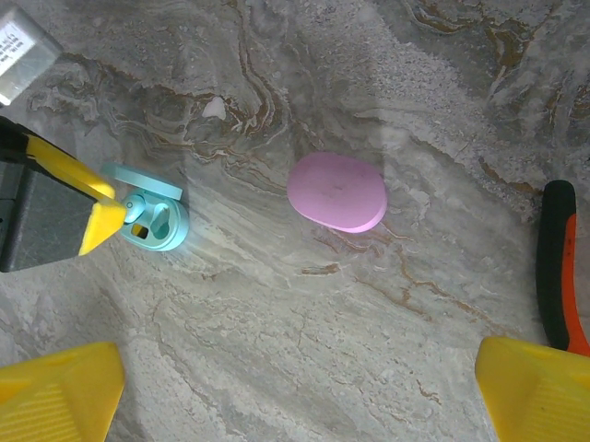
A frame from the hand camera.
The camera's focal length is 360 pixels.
If the gripper's fingertips are the origin and the axes are the camera's (x right, y down, z forward), what are the earbud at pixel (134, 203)'s coordinates in inches?
Answer:
-4.4, -1.9, 6.0
